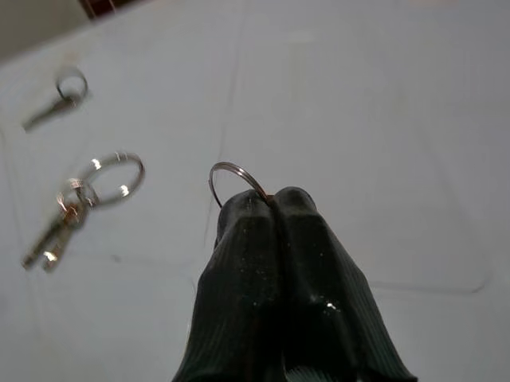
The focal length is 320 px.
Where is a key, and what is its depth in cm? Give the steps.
Location: (68, 103)
Opposite edges: (23, 125), (80, 96)
Apparent size = √((80 − 23)² + (125 − 96)²) = 64 px
Real size ≈ 5.4 cm
Distance = focal length × real size ÷ apparent size = 320 × 5.4 ÷ 64 = 27.0 cm
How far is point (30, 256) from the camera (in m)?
0.167
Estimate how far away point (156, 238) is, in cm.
15.6
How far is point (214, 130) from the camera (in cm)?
20.8
